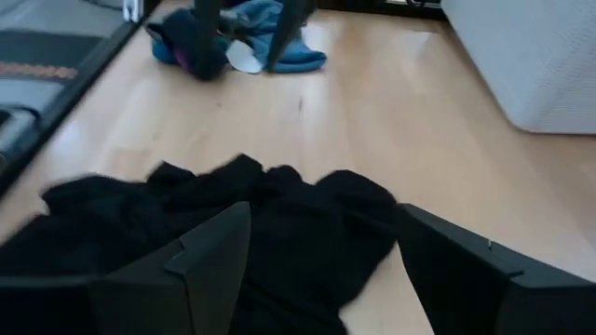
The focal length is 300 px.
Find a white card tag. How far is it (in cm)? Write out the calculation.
Location: (243, 60)
Edge pixels: (231, 42), (252, 73)
Size in pixels = sqrt((252 - 231)^2 + (73 - 42)^2) = 37 px
Actual size: about 5.0 cm
Distance from the camera = focal length * actual size / size in pixels = 300 * 5.0 / 37 = 40.5 cm
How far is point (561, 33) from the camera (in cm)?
27.3
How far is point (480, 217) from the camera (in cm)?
26.0
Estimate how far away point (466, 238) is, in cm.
7.5
